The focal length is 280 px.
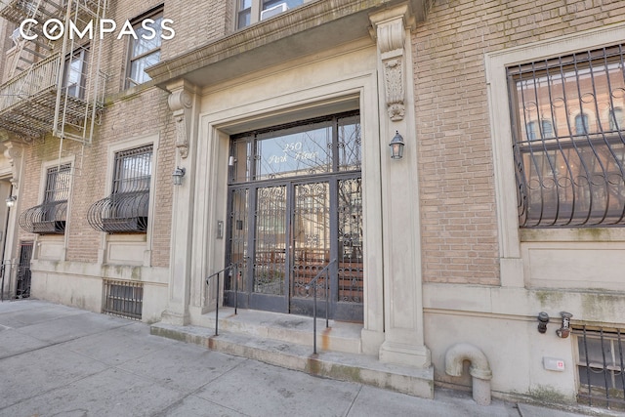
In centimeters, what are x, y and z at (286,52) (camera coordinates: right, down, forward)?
(-40, -239, 435)

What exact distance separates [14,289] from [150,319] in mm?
6515

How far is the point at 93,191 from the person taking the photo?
678 centimetres

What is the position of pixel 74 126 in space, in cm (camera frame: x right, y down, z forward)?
(-579, -200, 691)

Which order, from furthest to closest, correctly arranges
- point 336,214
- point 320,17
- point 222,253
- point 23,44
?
point 23,44
point 222,253
point 336,214
point 320,17

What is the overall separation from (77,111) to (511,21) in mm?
8752

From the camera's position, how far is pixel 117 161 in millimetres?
6598

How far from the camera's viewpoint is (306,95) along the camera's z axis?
14.4ft

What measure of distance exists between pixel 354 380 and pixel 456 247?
6.23 feet

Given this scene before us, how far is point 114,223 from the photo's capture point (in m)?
6.01

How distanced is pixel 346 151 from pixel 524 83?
2.41 meters

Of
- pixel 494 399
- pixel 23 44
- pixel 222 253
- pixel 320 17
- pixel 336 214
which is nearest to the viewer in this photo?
pixel 494 399

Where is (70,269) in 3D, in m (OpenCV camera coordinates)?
(-5.81, 1.45, 6.82)

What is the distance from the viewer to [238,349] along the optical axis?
3.94 metres

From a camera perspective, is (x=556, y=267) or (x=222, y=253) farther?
(x=222, y=253)

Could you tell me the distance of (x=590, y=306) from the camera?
9.04 feet

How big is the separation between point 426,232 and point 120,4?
9.30 meters

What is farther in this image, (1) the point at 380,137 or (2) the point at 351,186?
(2) the point at 351,186

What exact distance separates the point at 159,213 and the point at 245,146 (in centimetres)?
213

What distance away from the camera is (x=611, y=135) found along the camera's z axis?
2.98m

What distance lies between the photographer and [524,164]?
128 inches

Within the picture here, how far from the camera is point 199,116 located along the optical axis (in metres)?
5.38

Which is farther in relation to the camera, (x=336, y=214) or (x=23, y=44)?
(x=23, y=44)
